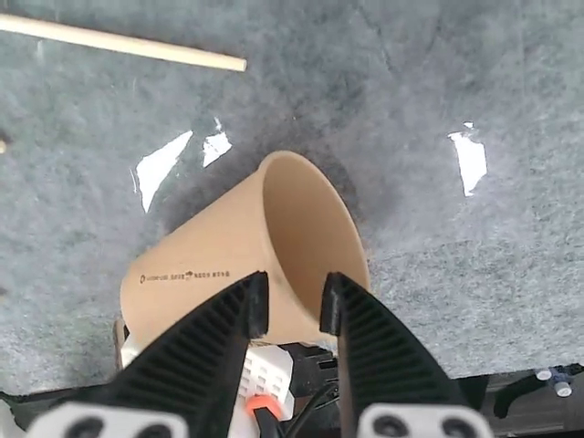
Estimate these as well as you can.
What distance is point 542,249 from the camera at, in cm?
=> approx. 19.1cm
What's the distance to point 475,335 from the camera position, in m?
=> approx. 0.222m
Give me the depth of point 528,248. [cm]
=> approx. 19.2cm
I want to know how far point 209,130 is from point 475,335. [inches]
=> approx. 6.8in
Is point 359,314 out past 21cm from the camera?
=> no
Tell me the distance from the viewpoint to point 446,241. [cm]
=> approx. 19.4cm
